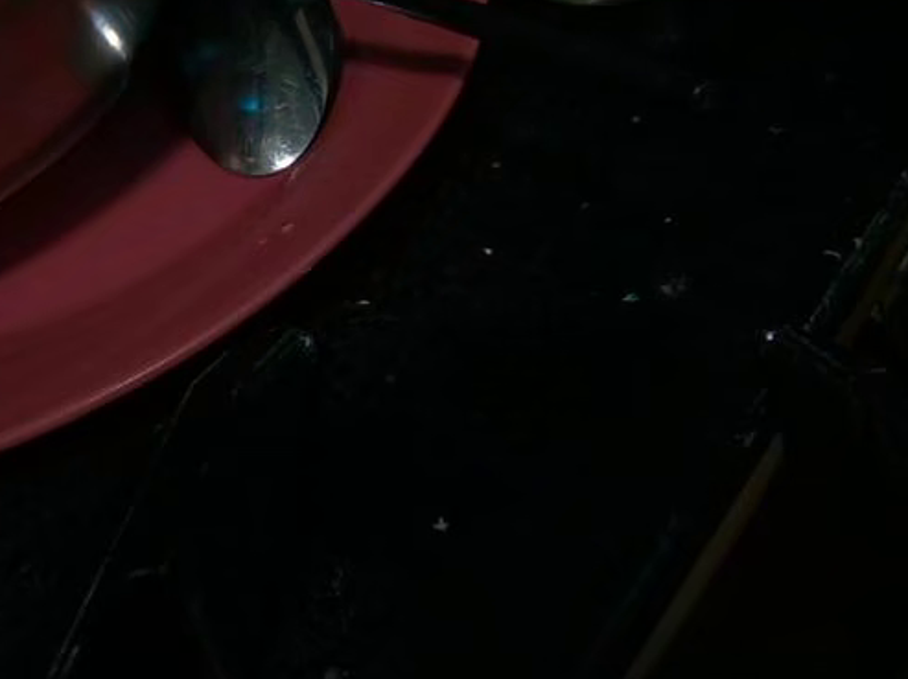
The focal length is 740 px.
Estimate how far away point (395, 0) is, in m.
0.155
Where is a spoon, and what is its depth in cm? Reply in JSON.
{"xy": [255, 70], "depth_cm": 16.4}
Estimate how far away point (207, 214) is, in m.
0.151
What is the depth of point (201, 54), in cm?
16.6
